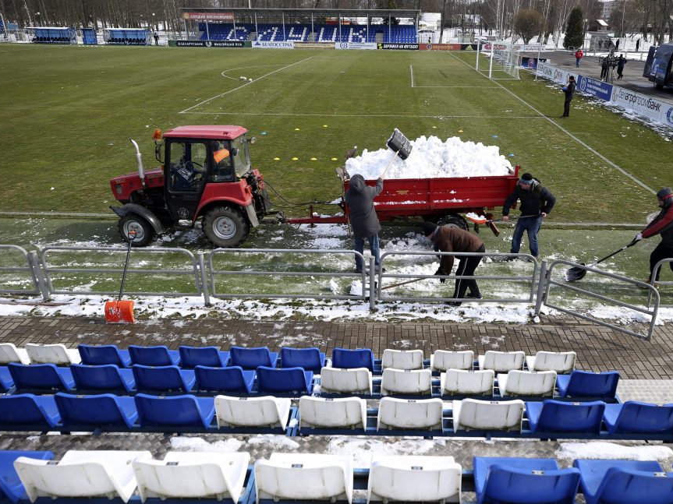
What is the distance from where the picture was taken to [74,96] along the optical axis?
98.4 feet

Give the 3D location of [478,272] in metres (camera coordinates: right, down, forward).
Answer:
(2.82, 0.40, 10.06)

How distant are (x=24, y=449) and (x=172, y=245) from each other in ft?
21.6

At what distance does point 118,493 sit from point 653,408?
16.0 ft

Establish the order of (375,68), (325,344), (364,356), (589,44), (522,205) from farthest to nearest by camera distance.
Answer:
(589,44), (375,68), (522,205), (325,344), (364,356)

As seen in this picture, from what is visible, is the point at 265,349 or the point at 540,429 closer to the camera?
the point at 540,429

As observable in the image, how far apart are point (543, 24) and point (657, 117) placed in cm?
6284

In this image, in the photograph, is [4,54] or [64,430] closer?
[64,430]

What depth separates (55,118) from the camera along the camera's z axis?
24.7 metres

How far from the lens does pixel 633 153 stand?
60.0 feet

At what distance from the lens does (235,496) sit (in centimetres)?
415

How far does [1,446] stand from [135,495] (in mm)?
2063

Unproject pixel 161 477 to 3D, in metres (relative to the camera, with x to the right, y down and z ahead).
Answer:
(-1.39, 1.79, 4.09)

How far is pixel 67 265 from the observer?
1073 centimetres

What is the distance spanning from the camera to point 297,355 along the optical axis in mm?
6360

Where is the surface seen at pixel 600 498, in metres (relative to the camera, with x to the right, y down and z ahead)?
(2.04, 1.91, 3.89)

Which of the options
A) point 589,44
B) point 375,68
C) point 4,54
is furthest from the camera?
point 589,44

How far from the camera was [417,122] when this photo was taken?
76.3 feet

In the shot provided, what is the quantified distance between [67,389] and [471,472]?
4661mm

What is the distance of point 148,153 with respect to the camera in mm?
18956

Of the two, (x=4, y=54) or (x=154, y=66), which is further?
(x=4, y=54)

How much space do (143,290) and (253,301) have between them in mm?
2201

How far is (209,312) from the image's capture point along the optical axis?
881 centimetres
